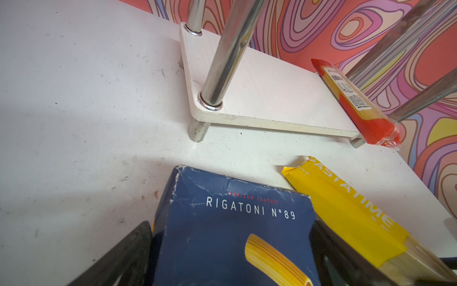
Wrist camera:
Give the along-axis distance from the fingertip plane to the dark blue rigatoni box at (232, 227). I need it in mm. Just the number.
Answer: 16
